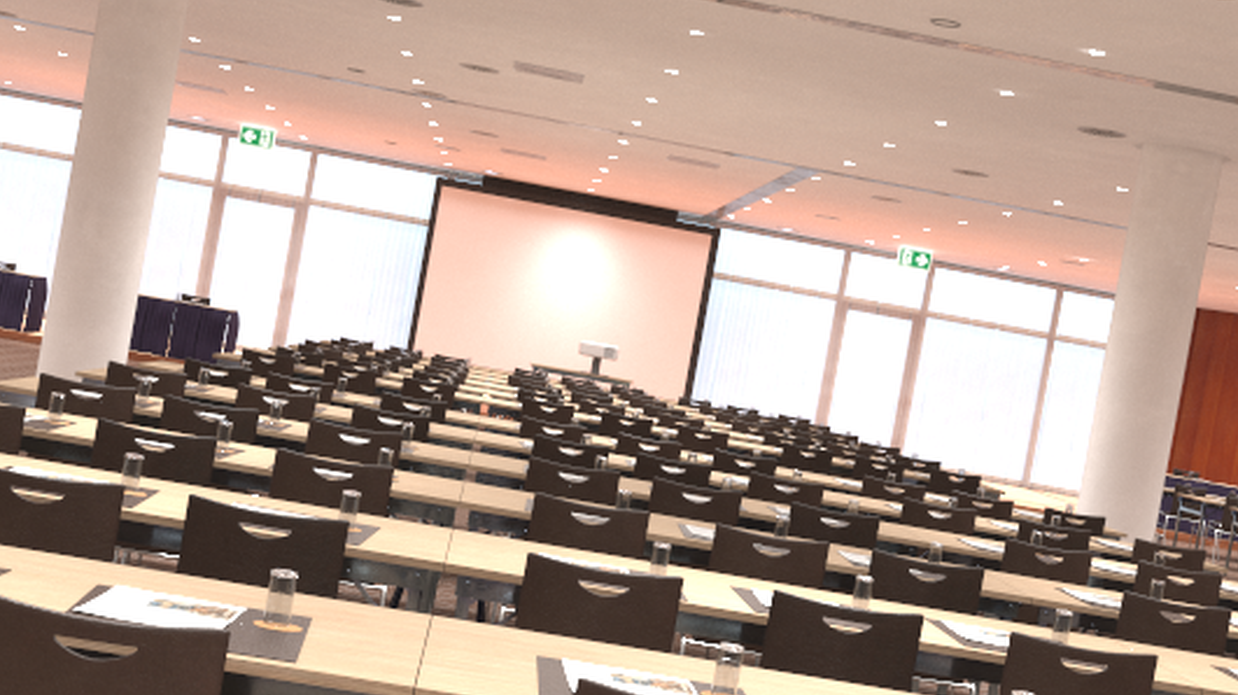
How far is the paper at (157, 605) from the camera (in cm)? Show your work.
Edge pixels: (86, 597), (232, 621)
True span ~ 30.6 cm
Apparent span = sqrt((232 - 86)**2 + (621 - 597)**2) = 148 px
Focal length ~ 2070 px
Distance from the camera = focal length * true span / apparent span = 2070 * 30.6 / 148 = 428.0 cm
